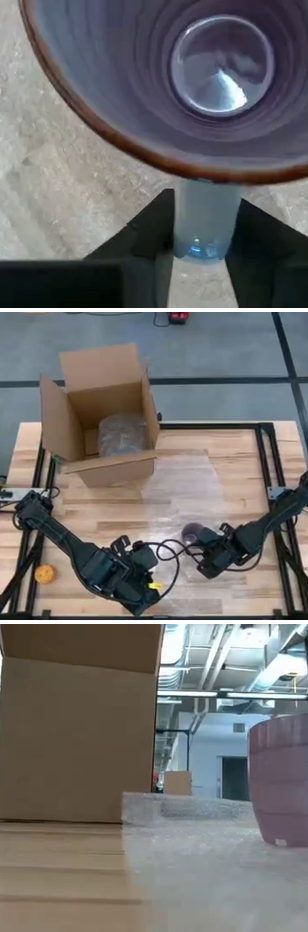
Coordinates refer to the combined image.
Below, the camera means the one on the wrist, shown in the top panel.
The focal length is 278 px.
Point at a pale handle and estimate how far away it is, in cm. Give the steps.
Position in the image: (205, 221)
Edge pixels: (174, 217), (235, 226)
Span in pixels = √((235 − 174)² + (226 − 217)²) = 62 px
Real span ≈ 1.9 cm
Depth = focal length × real span ÷ span in pixels = 278 × 1.9 ÷ 62 = 8.5 cm
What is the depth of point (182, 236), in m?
0.08
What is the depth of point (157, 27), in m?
0.12
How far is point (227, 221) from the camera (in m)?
0.08
